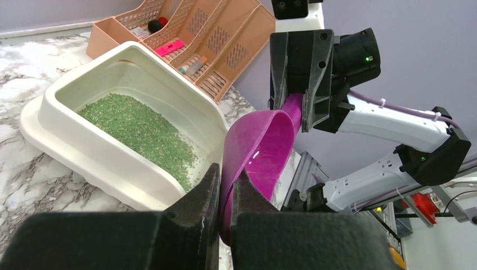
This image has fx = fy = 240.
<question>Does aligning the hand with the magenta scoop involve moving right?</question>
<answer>Yes.</answer>
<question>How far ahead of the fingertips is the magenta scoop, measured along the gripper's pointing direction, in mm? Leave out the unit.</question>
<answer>9</answer>
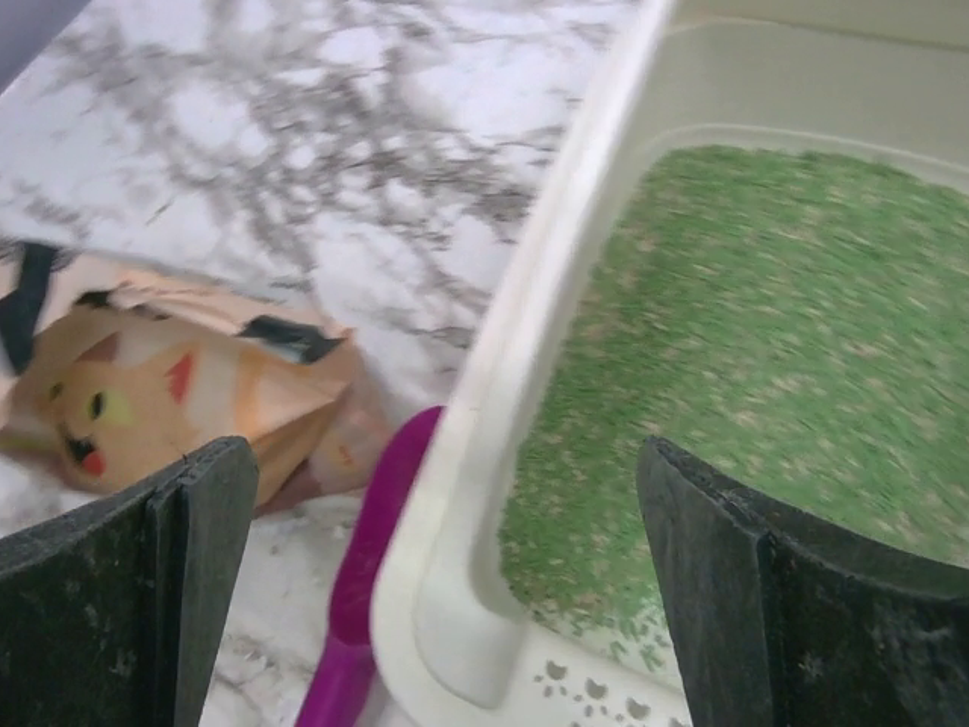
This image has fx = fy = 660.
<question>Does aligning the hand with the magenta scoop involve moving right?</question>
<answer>No.</answer>
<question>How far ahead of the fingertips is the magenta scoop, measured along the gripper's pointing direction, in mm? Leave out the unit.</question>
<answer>6</answer>
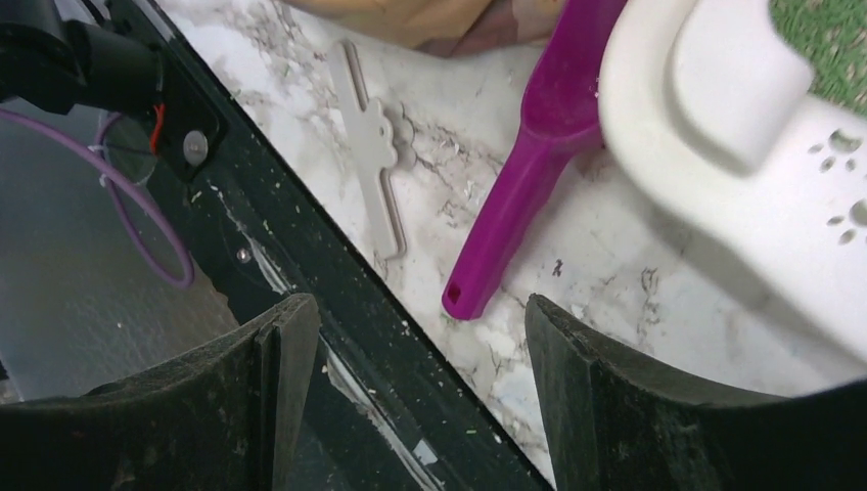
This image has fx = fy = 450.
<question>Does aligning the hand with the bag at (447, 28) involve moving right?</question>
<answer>Yes.</answer>
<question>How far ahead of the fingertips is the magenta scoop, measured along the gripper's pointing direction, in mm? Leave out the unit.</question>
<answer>90</answer>
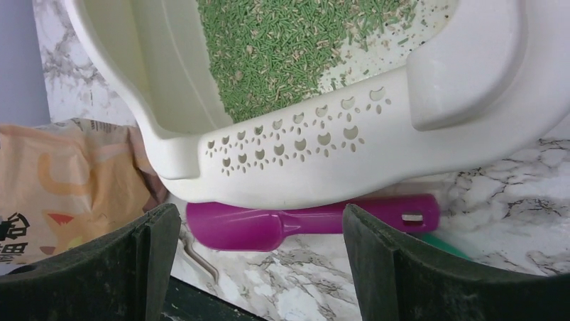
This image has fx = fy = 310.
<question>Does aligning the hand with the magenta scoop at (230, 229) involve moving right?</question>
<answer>No.</answer>
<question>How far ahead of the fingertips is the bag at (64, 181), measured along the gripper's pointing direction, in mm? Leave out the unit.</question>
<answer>119</answer>
